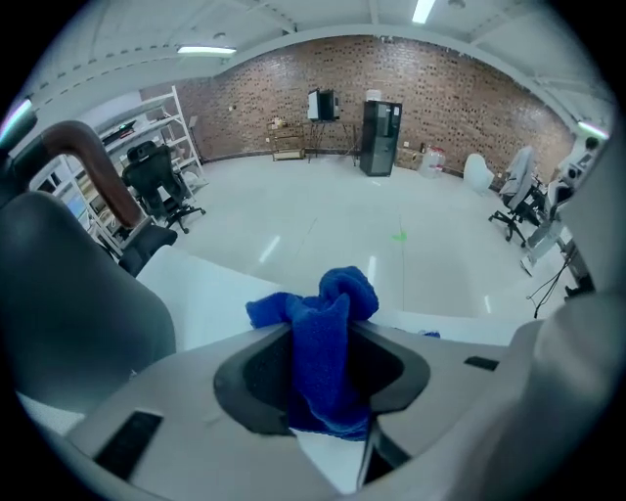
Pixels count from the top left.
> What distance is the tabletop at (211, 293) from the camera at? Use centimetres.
Roughly 13.9 centimeters.
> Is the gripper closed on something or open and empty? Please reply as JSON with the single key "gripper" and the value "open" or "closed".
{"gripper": "closed"}
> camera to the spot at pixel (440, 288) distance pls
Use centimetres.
It's roughly 88.4 centimeters from the lens.
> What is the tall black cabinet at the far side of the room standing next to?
The tall black cabinet is standing next to a brick-patterned wall.
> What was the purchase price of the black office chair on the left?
The photo cannot show that.
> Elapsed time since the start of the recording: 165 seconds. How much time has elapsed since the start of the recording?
165 seconds
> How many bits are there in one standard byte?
Eight bits
